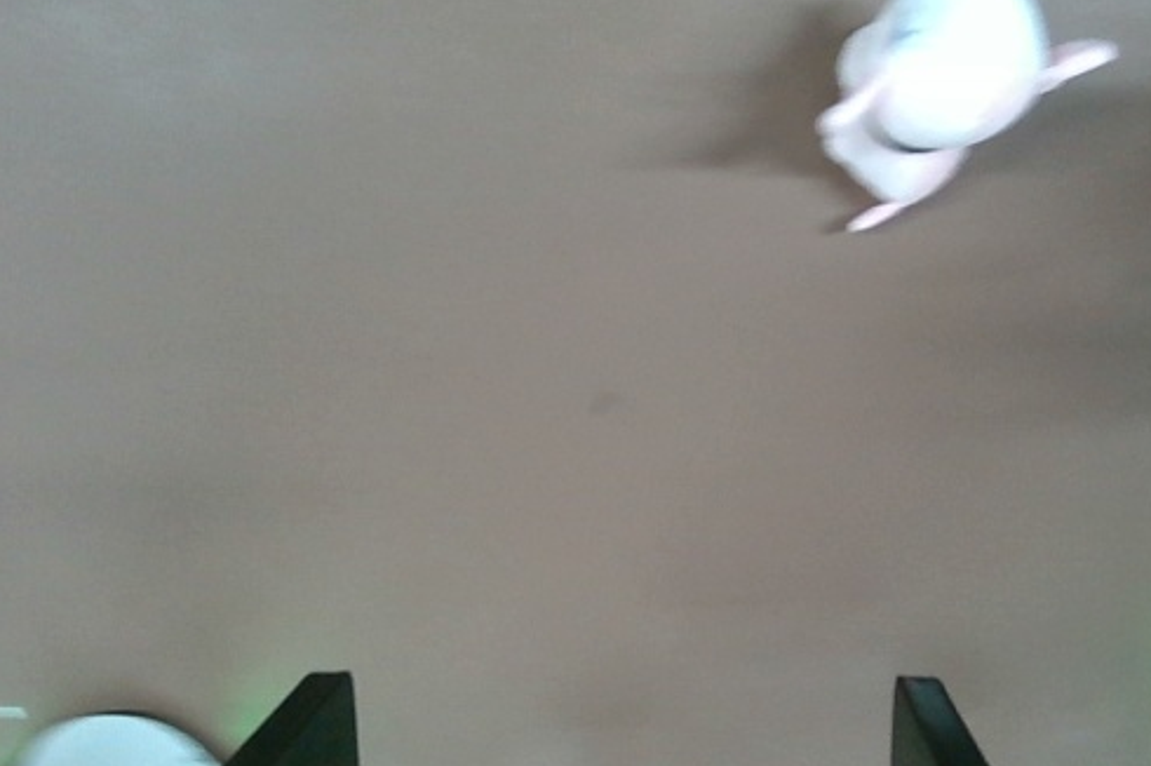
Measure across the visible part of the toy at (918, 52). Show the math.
Physical size ≈ 9.3 cm
Endpoints: (883, 5), (983, 139)
Apparent size = √((983 − 883)² + (139 − 5)²) = 167 px
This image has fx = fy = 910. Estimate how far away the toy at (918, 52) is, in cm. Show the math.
Distance = focal length × physical size ÷ apparent size = 910 × 9.3 ÷ 167 = 50.7 cm
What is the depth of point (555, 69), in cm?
62.0
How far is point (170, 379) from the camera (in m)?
0.649
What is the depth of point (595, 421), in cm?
68.6
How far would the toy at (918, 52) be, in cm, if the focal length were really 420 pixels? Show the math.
Distance = focal length × physical size ÷ apparent size = 420 × 9.3 ÷ 167 = 23.4 cm
